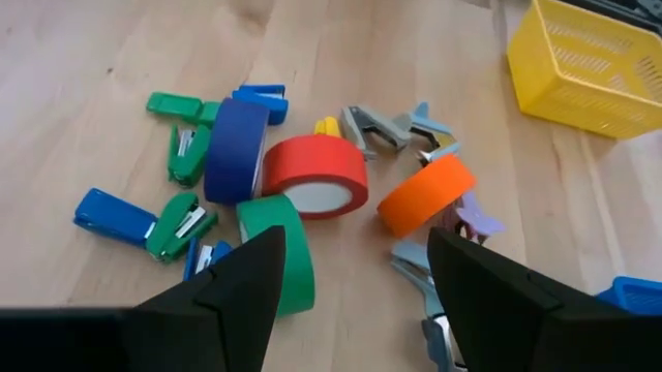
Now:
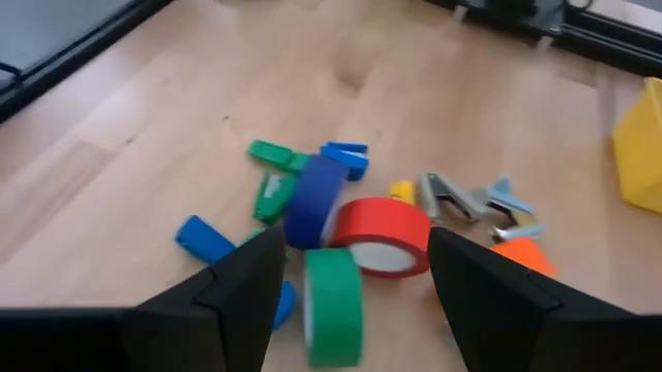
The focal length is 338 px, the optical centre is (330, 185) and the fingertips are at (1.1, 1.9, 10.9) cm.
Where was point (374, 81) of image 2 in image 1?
[279, 15]
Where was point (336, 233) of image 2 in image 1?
[266, 180]
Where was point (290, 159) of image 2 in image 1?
[199, 110]
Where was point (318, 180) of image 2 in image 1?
[239, 128]
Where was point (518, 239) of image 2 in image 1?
[445, 157]
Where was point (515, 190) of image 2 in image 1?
[434, 113]
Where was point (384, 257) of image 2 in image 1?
[321, 197]
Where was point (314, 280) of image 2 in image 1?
[253, 233]
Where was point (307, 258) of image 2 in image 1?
[240, 213]
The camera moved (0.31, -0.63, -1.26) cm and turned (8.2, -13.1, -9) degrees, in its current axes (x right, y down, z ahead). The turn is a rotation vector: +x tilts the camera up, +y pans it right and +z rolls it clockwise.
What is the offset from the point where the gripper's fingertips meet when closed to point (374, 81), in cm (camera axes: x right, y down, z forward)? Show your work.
Same point in image 1: (279, 15)
Lens distortion: small
Without the rotation = (279, 15) rotated by (-8.2, 13.1, 9) degrees = (379, 72)
Parallax in y = 72 - 81 = -9 px, too small to triangulate
Depth ≈ 33.4 cm
Right of the camera ≈ 4.5 cm
Down from the camera ≈ -10.3 cm
From the fingertips = (right, down, depth) - fingertips = (4.5, -10.3, 33.4) - (1.1, 1.9, 10.9) = (3.4, -12.2, 22.5) cm
Is that point where the fingertips would close? no
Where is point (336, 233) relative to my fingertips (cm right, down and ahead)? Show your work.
Same point in image 1: (266, 180)
Lens distortion: small
Without the rotation = (266, 180) rotated by (-8.2, 13.1, 9) degrees = (341, 224)
Parallax in y = 224 - 233 = -9 px, too small to triangulate
Depth ≈ 19.8 cm
Right of the camera = (x - centre x) · depth / focal length = (336 - 330) · 19.8 / 338 = 0.4 cm
Down from the camera = (y - centre y) · depth / focal length = (233 - 185) · 19.8 / 338 = 2.8 cm
From the fingertips = (right, down, depth) - fingertips = (0.4, 2.8, 19.8) - (1.1, 1.9, 10.9) = (-0.7, 0.9, 8.9) cm
Is that point where the fingertips would close? no
